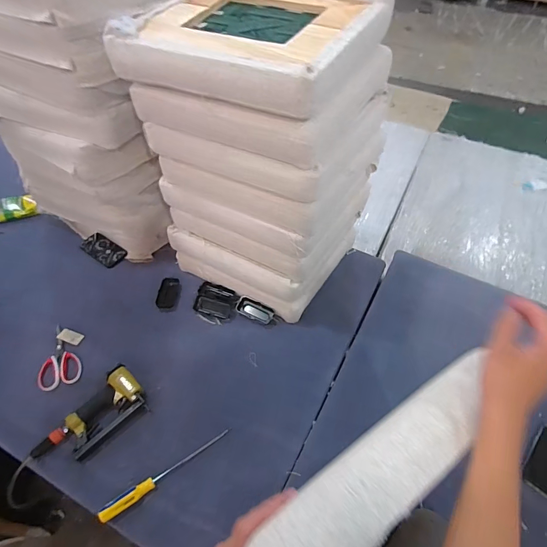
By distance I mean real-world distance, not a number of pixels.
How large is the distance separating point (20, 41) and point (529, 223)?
1.970 m

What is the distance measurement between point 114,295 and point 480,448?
1.057 m

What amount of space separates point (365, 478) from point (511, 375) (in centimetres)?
19.9

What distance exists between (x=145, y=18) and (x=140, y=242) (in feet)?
2.023

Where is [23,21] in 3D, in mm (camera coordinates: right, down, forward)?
(-527, -527, 797)

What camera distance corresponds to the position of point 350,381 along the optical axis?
0.937m

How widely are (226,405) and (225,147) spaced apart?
61.4cm

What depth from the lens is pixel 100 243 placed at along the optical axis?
124.7 cm

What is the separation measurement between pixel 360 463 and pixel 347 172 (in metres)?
0.670

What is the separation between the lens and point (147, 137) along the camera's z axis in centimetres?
87.1

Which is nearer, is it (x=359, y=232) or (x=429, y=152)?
(x=359, y=232)

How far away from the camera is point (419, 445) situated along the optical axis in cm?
38.3

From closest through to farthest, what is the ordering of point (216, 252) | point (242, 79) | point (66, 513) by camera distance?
point (242, 79)
point (216, 252)
point (66, 513)

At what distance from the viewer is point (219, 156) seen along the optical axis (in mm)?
825

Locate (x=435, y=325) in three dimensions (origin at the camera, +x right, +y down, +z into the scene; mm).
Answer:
(506, 166, 1097)

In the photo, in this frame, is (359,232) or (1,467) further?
(359,232)

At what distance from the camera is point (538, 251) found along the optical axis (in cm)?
155.3

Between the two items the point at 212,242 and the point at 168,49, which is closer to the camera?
the point at 168,49

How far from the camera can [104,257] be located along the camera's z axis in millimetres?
1235

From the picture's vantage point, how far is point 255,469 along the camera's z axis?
78.7 centimetres

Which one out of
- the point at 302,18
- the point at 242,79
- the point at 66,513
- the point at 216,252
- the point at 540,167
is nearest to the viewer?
the point at 242,79

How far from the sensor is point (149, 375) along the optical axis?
923mm

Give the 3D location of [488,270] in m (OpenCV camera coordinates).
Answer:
(0.876, -0.007, 1.442)
